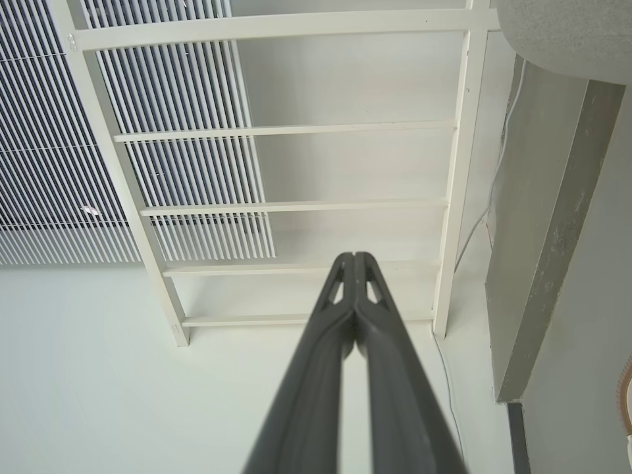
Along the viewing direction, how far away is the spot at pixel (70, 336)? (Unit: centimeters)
113.9
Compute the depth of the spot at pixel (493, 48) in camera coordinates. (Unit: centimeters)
75.8
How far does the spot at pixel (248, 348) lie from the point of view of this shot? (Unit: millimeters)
1052
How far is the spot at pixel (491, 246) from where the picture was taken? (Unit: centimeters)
100.4
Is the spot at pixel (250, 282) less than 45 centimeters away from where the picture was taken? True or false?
False.
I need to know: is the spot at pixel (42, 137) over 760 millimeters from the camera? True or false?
True.
